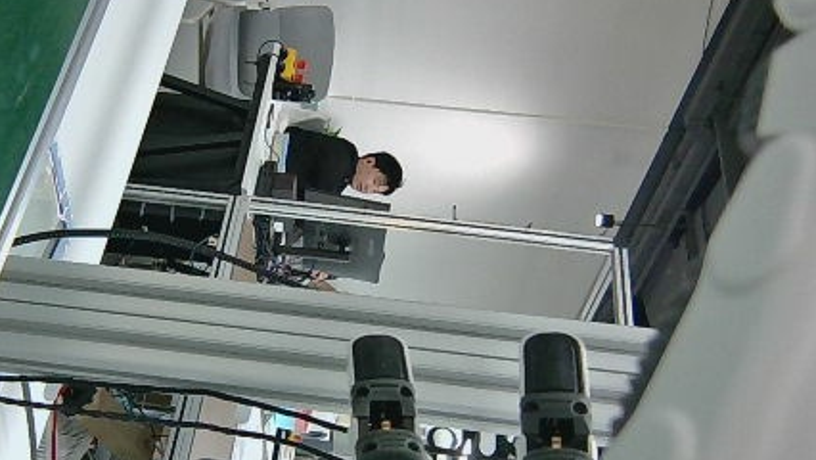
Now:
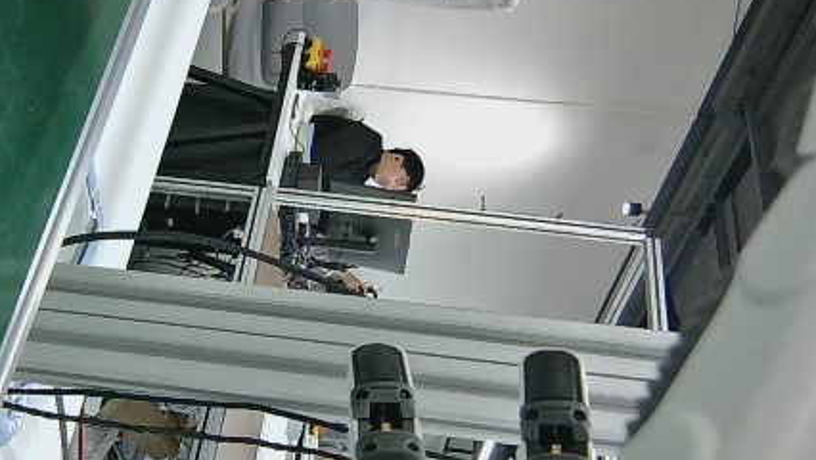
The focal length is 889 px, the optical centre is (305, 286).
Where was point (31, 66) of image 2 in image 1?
out of view
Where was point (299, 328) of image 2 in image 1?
[249, 321]
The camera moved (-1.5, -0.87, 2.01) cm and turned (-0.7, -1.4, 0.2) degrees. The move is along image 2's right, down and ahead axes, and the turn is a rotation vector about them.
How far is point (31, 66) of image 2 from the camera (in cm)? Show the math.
Match in image 1: out of view, so can't triangulate
Depth by eye ≈ 29.0 cm
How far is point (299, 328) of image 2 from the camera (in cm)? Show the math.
Match in image 1: (249, 321)
Lens distortion: small
With the camera's turn undone = (249, 321) rotated by (0.7, 1.4, -0.2) degrees = (271, 310)
Disparity in x = 271 - 299 = -28 px
Pixels from centre = 271 - 305 = -34 px
Depth = (focal length * move right - pixels from centre * move ahead) / disparity = (889 * (-1.5) - (-34) * 2.01) / (-28) = (-1333.5 - (-68.34)) / (-28) = -1265.16 / (-28) = 45.2 cm
